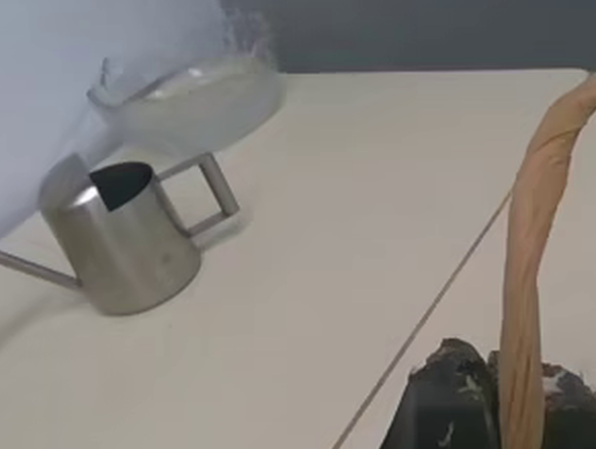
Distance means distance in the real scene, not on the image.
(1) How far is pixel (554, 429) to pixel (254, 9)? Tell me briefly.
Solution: Around 82.6 centimetres, point to point.
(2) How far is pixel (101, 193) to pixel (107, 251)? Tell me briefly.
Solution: Around 3.4 centimetres, point to point.
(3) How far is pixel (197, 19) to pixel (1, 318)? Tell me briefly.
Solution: Around 40.3 centimetres, point to point.
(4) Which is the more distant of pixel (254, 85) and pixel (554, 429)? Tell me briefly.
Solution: Looks like pixel (254, 85).
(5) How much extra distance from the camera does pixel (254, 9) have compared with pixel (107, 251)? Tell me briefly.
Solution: by 38.3 centimetres
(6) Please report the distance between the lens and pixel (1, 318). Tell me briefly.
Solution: Roughly 55.1 centimetres from the viewpoint.
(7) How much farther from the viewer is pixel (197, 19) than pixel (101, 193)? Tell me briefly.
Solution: Pixel (197, 19) is farther by 35.7 centimetres.
